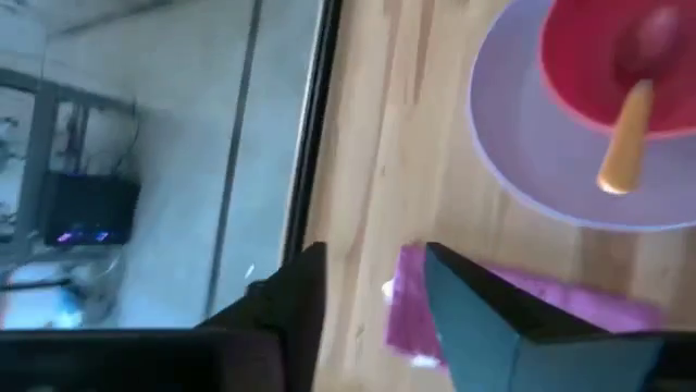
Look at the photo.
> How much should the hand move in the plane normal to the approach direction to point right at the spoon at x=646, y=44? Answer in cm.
right: 23.7 cm / up: 7.8 cm
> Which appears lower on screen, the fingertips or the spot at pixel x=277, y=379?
the spot at pixel x=277, y=379
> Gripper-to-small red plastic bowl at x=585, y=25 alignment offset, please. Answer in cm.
right: 18.8 cm / up: 9.3 cm
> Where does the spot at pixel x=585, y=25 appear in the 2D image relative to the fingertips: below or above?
above
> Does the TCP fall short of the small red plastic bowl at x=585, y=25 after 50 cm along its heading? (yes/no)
no
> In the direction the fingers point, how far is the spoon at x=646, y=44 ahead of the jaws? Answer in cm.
approximately 22.3 cm
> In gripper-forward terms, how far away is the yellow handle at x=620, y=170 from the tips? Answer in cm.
approximately 11.4 cm
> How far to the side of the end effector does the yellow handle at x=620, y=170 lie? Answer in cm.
right: 15.7 cm
